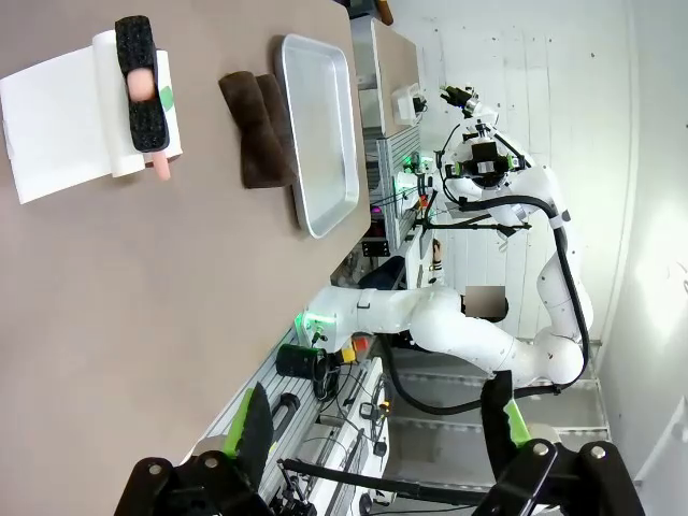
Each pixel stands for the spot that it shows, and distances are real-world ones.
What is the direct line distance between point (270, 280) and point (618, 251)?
I'd say 3.87 meters.
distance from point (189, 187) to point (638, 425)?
My estimate is 3.46 meters.
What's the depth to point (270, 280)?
Roughly 0.59 meters.
